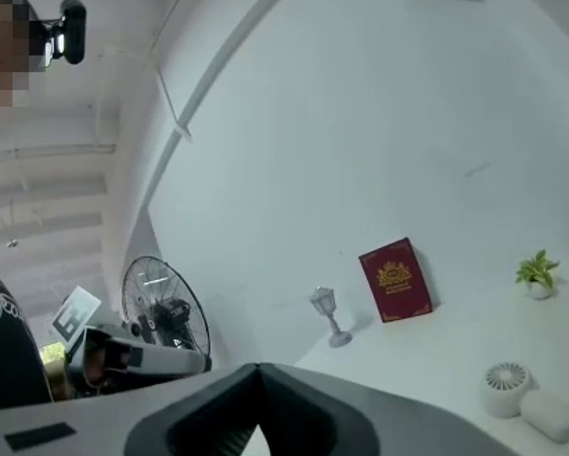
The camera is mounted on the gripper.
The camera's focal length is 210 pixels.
(1) Pixel (413, 338) and pixel (346, 112): which one is nearer to the camera?
Solution: Going with pixel (413, 338).
(2) How far do you reckon pixel (132, 230) is from pixel (324, 313)?
Solution: Close to 2299 millimetres.
(3) What's the distance from my viewpoint to pixel (294, 352)?
Solution: Its depth is about 867 millimetres.
(4) how far between pixel (362, 377) and pixel (294, 352)
Solution: Roughly 574 millimetres.
